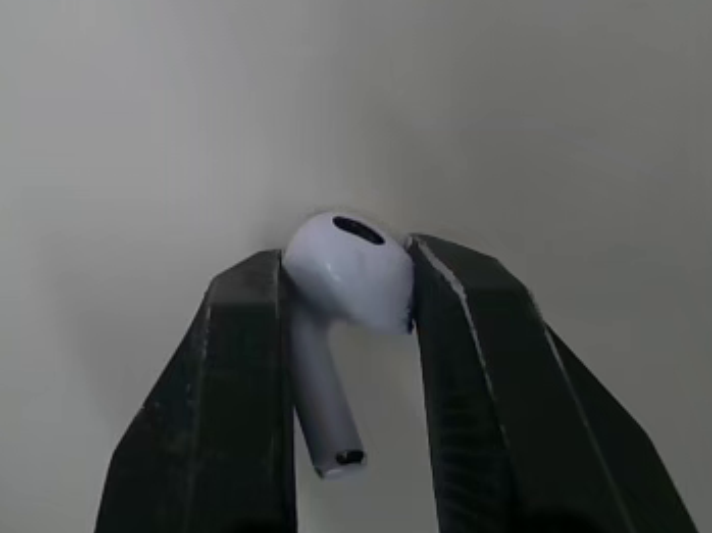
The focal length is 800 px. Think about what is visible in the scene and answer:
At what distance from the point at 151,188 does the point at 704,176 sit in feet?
0.220

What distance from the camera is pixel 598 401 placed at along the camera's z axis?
0.234 ft

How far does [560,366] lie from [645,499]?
13 millimetres

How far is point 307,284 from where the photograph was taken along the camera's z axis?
0.312ft

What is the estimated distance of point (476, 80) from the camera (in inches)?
3.62

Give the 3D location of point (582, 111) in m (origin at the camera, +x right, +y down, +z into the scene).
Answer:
(0.026, -0.018, 0.092)

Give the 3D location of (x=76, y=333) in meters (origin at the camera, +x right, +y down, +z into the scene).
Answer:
(-0.040, 0.010, 0.113)

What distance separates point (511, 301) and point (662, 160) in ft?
0.096

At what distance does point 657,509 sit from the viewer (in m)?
0.065

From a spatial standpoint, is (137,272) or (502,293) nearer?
(502,293)

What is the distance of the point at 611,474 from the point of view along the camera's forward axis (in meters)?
0.066

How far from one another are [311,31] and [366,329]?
36 mm

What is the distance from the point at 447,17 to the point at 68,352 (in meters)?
0.071

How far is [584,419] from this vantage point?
0.227 feet

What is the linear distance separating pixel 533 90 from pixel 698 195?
23mm

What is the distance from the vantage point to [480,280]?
83 millimetres

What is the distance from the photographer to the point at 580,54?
0.090 meters

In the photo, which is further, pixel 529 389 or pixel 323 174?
pixel 323 174

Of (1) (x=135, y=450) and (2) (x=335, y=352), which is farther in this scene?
(2) (x=335, y=352)

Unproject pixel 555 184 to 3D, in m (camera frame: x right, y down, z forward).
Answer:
(0.023, -0.010, 0.096)

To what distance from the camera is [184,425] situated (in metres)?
0.069
